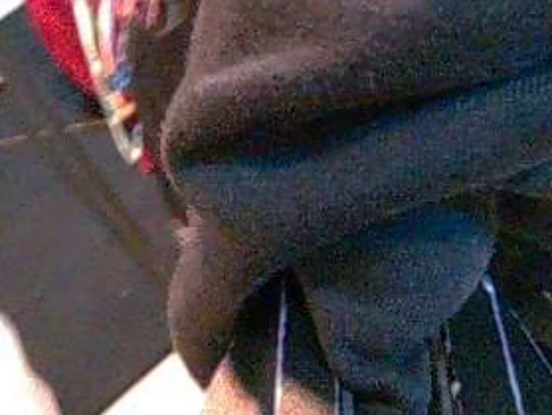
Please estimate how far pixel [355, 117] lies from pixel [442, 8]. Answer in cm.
about 1.2 cm
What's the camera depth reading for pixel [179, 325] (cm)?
about 8.9 cm
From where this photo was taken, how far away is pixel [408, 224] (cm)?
about 7.4 cm
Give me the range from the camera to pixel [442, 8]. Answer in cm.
about 6.5 cm
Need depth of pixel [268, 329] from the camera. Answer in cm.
about 7.8 cm
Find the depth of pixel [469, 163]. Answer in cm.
about 6.9 cm
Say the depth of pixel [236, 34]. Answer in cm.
about 7.5 cm
